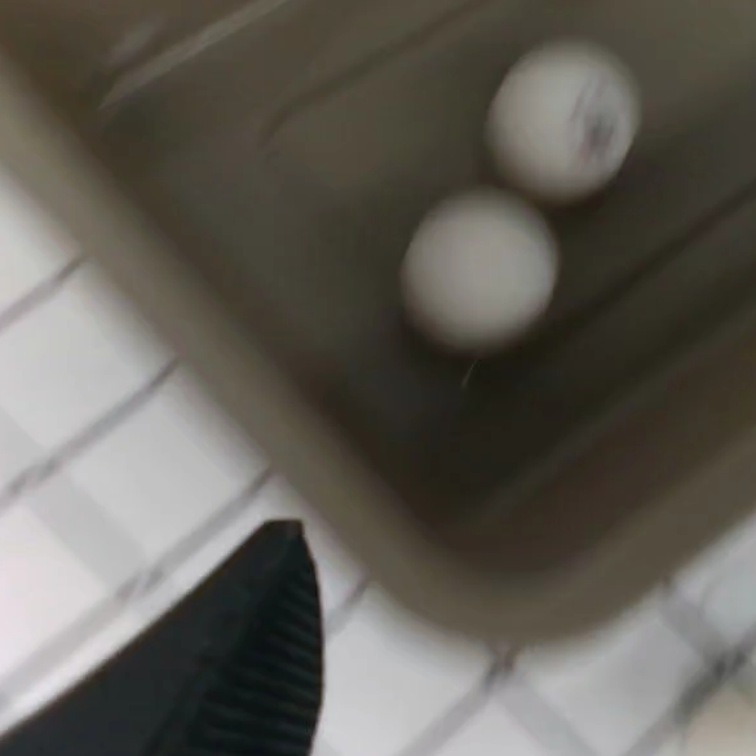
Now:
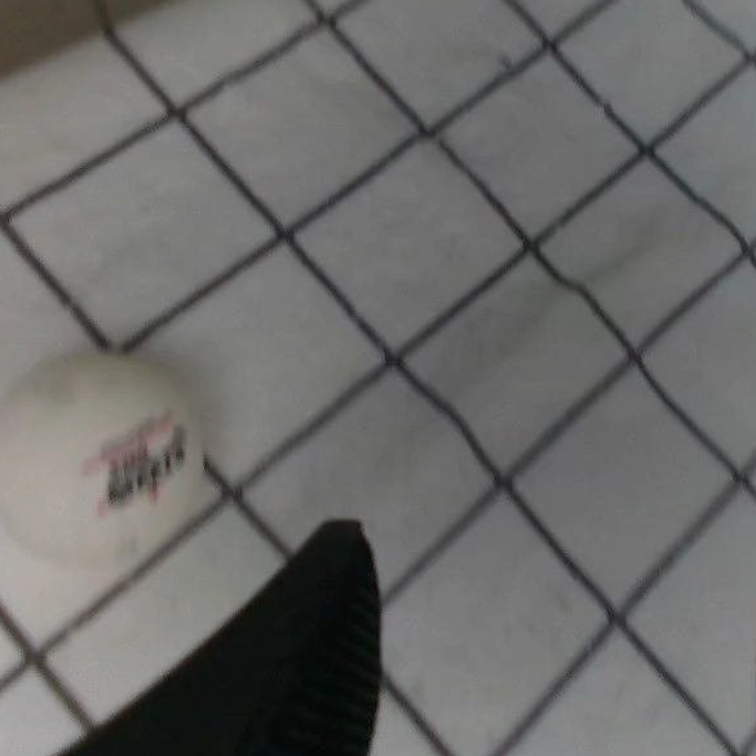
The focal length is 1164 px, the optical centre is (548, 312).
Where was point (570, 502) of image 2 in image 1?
out of view
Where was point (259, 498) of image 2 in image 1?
out of view
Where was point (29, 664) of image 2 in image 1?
out of view
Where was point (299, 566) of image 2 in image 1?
on the gripper
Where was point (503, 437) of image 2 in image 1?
out of view
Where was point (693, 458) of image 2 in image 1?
out of view
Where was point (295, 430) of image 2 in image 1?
out of view
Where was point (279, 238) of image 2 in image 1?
out of view
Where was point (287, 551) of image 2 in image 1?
on the gripper
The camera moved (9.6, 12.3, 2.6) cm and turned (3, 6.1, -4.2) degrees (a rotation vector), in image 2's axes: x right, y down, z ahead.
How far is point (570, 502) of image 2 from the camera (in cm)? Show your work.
Same point in image 1: out of view, so can't triangulate
Estimated depth ≈ 27.6 cm
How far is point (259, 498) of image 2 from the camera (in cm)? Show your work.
Same point in image 1: out of view, so can't triangulate
Estimated depth ≈ 25.4 cm
